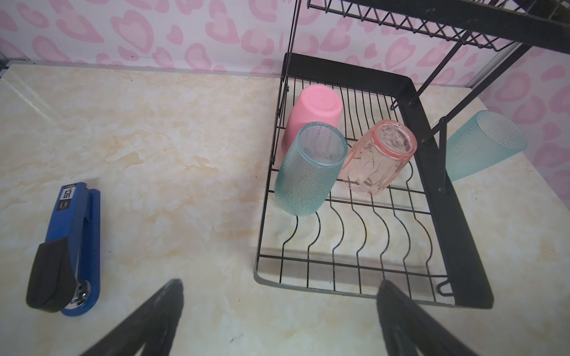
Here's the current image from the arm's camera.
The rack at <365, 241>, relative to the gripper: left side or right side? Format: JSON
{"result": "right"}
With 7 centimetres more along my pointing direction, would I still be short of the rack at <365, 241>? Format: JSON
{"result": true}
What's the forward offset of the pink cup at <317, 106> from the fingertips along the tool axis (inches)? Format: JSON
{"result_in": 8.2}
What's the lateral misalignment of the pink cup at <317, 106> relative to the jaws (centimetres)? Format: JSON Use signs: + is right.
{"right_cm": 5.6}
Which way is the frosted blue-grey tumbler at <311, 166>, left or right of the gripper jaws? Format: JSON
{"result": "right"}
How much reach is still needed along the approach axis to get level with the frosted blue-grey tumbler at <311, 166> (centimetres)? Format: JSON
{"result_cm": 12.9}
